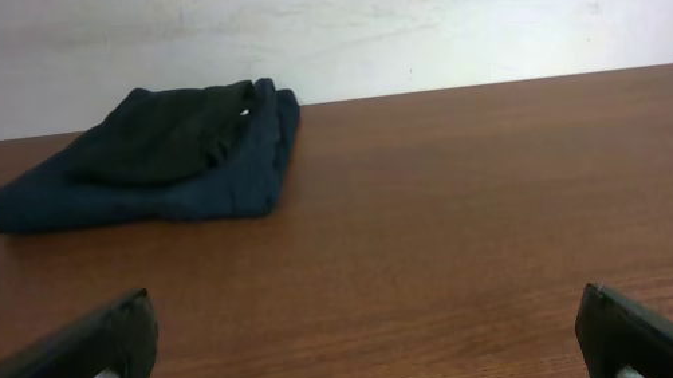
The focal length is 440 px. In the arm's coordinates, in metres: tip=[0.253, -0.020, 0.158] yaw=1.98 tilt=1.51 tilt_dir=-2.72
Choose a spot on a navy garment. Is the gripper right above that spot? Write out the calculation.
Navy garment: pixel (42, 203)
Going straight down, the gripper lands: below the picture
Error right in the picture ≈ -0.308 m
Error up in the picture ≈ 0.250 m
Picture right, in the arm's axes = (cos(yaw), sin(yaw)) = (cos(1.98), sin(1.98)) = (-0.398, 0.917)
Picture up, in the arm's axes = (-sin(yaw), cos(yaw)) = (-0.917, -0.398)
Move = error right × picture right + error up × picture up = -0.308 × (-0.398, 0.917) + 0.250 × (-0.917, -0.398) = (-0.107, -0.382) m
Target = tip + move = (0.253, -0.020) + (-0.107, -0.382) = (0.146, -0.402) m
Distance to move = √((-0.107)² + (-0.382)²) = 0.397 m
Lined up (within 0.02 m)? 0.397 ≥ 0.02, so no
